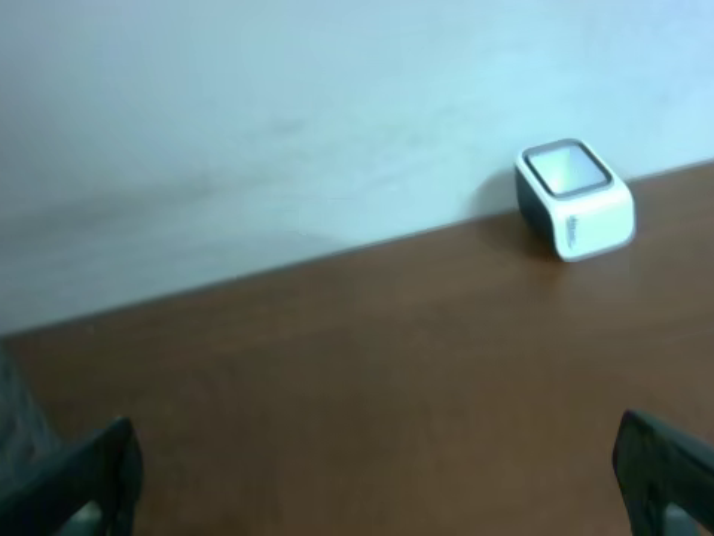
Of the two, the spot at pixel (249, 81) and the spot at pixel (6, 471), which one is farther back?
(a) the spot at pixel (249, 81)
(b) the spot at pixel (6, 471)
(a)
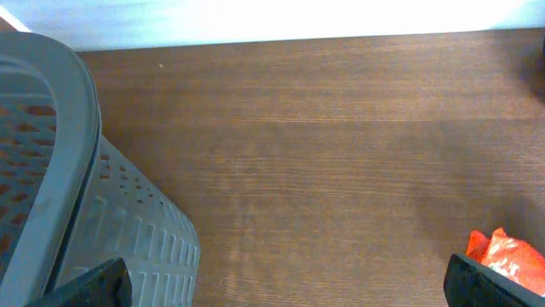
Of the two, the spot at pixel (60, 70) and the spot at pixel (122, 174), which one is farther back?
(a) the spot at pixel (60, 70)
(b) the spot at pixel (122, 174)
(b)
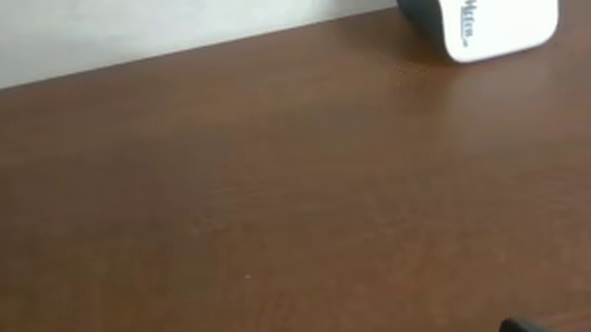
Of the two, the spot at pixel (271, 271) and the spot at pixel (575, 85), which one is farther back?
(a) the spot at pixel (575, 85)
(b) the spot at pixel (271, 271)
(a)
